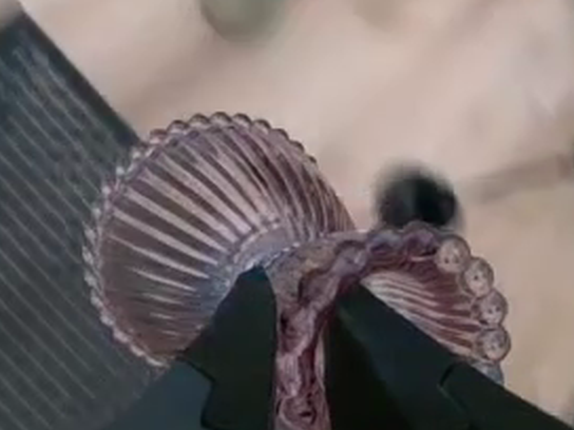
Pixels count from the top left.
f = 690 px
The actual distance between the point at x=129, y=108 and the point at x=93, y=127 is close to 15.5 cm.
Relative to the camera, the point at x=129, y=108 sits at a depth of 50.1 cm.
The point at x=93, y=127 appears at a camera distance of 35.0 cm.
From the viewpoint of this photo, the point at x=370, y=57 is 60.7 cm away.
